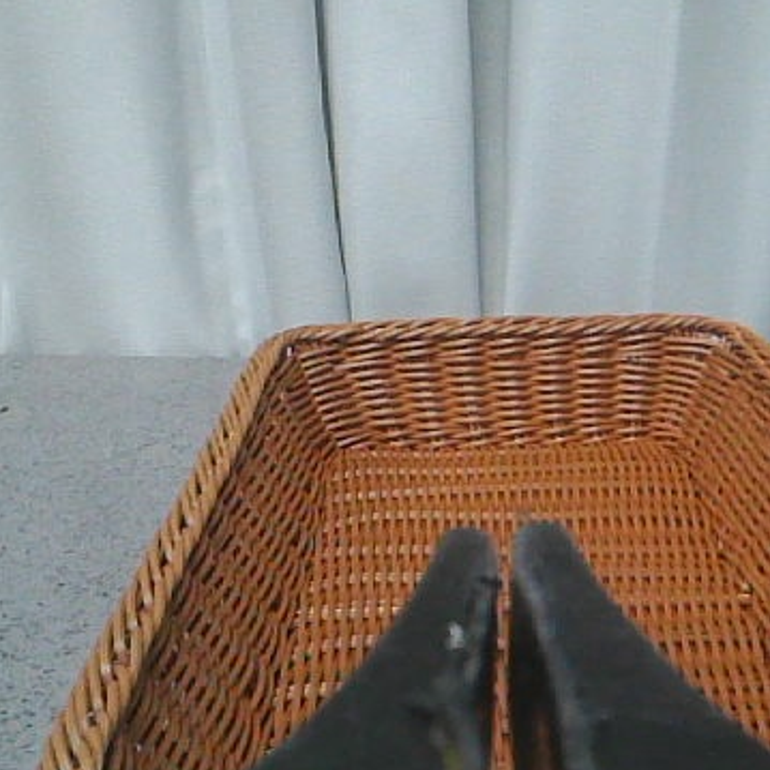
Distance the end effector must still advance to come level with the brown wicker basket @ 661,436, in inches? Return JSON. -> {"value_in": 14.8}
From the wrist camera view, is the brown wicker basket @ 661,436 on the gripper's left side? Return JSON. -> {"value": false}
